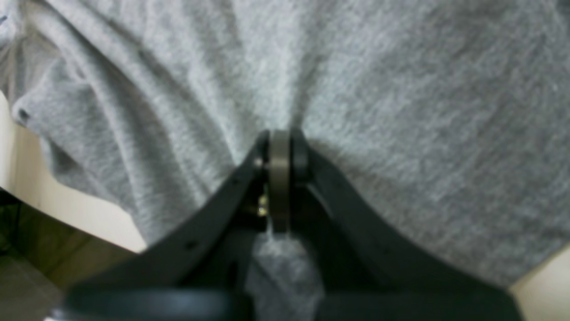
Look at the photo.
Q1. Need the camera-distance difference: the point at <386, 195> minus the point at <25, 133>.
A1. -4.4 in.

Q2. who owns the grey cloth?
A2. Can't tell who owns it from the photo.

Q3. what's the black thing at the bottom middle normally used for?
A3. gripping and picking things up

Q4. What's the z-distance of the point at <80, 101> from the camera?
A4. 6.7 in.

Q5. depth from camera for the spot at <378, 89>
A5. 4.3 in.

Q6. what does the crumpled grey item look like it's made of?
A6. It looks like soft knitted fabric, maybe cotton.

